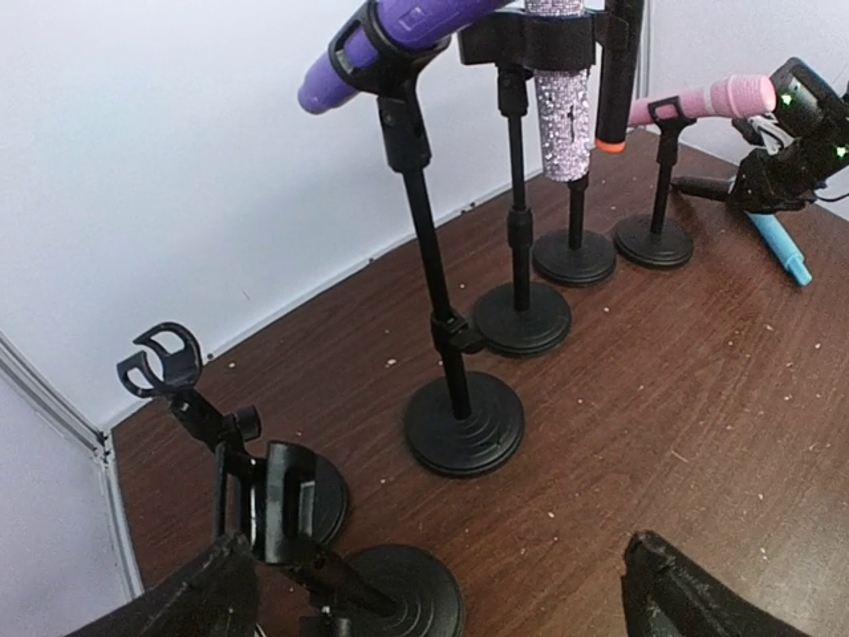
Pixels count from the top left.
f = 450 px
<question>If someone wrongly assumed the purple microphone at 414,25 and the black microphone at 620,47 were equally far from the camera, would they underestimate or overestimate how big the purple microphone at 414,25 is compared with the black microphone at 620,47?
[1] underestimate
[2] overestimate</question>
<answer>2</answer>
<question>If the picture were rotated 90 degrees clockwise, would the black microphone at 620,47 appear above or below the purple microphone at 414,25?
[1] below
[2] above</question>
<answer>1</answer>
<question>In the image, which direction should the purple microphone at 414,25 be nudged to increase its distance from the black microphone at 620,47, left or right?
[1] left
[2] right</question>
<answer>1</answer>
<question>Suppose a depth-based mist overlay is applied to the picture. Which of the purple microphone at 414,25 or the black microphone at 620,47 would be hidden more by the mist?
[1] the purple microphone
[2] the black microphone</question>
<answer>2</answer>
